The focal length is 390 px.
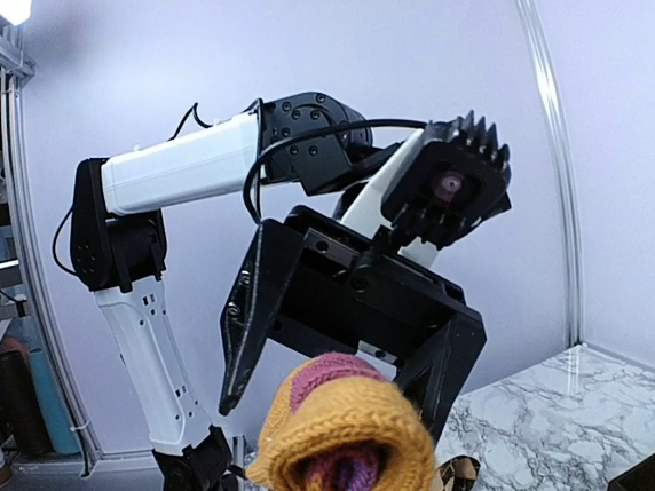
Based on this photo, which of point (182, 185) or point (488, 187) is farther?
point (182, 185)

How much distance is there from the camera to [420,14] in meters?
0.665

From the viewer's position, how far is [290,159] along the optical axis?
259mm

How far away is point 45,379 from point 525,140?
1.057 metres

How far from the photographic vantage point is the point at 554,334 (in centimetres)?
76.7

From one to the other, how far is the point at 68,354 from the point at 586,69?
1.111 meters

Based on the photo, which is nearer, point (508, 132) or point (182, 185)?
point (182, 185)

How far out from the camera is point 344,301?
194mm

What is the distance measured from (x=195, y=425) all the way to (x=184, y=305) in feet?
0.873

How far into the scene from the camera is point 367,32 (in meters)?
0.645

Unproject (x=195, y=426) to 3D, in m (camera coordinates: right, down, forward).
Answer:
(-0.146, 0.200, 0.390)

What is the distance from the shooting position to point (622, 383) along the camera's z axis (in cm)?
52.4

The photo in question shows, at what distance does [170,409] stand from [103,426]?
366 mm

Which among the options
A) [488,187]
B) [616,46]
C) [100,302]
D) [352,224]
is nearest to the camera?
[488,187]

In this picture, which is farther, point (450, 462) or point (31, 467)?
point (31, 467)

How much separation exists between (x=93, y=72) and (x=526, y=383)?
0.951m

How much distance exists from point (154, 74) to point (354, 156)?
0.501 m

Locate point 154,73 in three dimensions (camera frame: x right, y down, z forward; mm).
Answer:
(-292, -286, 576)

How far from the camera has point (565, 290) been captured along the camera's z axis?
2.534ft

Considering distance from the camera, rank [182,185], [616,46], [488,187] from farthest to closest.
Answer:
1. [616,46]
2. [182,185]
3. [488,187]

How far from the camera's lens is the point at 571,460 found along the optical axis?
0.403 m

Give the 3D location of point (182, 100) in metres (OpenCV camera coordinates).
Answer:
(-0.239, -0.238, 0.591)

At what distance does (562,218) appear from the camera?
76.0 cm
